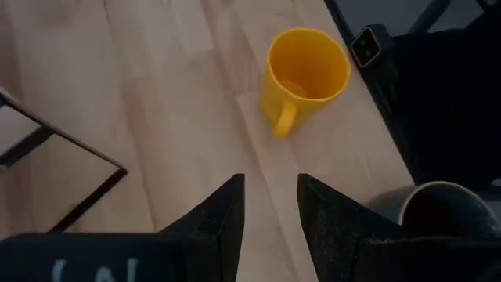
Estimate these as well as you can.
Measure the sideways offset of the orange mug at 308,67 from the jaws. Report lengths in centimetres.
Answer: Laterally, the orange mug at 308,67 lies away from the gripper tips by 5.9 centimetres to the right.
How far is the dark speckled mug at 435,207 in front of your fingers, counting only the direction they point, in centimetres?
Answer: Along the gripper's pointing direction, the dark speckled mug at 435,207 lies ahead of the fingertips by 12.5 centimetres.
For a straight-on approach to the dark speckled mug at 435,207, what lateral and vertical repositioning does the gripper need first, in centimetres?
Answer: Aiming the tool tip at the dark speckled mug at 435,207 without moving forward requires 17.9 centimetres to the right and 9.6 centimetres down.
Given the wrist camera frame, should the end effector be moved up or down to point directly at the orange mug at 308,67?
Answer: Per the wrist feed, pointing the jaws at the orange mug at 308,67 needs a move up.
